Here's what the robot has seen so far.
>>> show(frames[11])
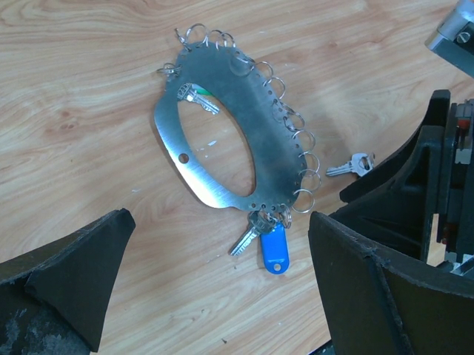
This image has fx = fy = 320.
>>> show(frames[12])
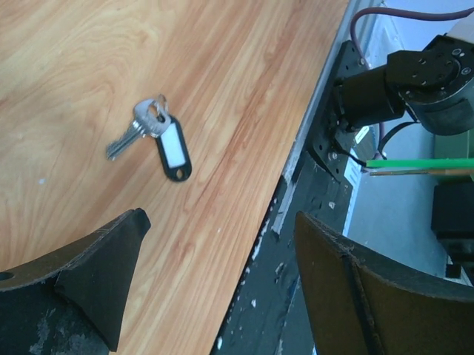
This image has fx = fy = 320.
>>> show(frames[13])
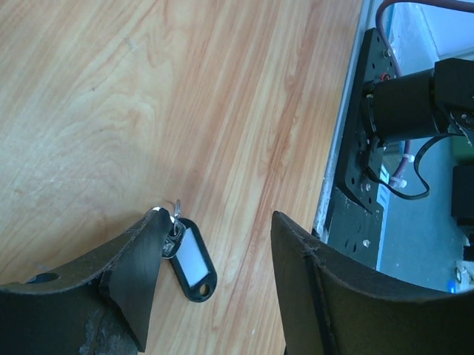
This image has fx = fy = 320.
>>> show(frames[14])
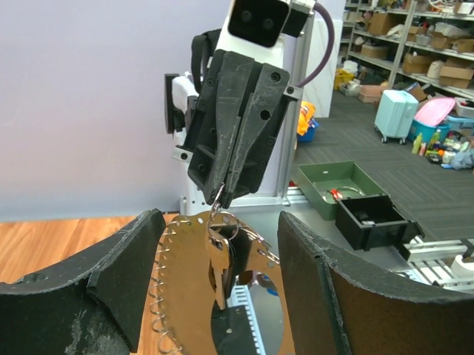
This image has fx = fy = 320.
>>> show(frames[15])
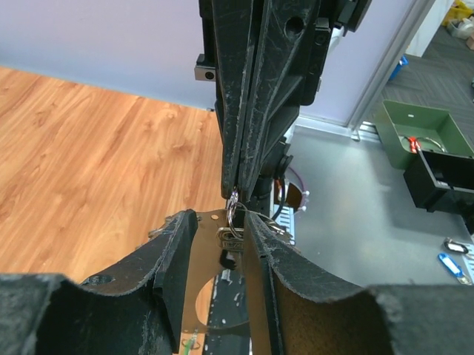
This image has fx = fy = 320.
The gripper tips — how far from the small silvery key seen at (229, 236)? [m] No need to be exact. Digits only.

0.02

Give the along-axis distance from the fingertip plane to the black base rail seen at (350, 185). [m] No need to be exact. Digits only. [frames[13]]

0.10

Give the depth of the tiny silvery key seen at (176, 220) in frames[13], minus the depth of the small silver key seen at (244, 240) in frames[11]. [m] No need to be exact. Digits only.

-0.12

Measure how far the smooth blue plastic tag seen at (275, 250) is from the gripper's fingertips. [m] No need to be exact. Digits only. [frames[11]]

0.15

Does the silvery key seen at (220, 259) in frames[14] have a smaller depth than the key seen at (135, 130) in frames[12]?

Yes.

